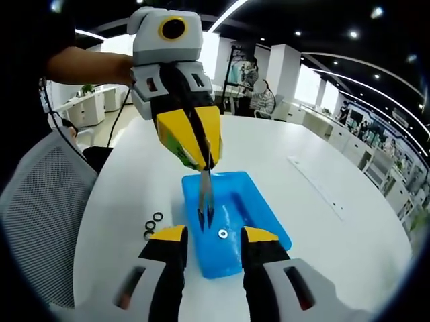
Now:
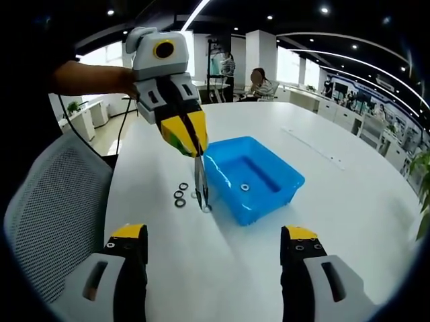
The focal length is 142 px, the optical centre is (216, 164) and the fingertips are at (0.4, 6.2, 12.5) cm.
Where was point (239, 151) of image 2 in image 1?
[230, 186]
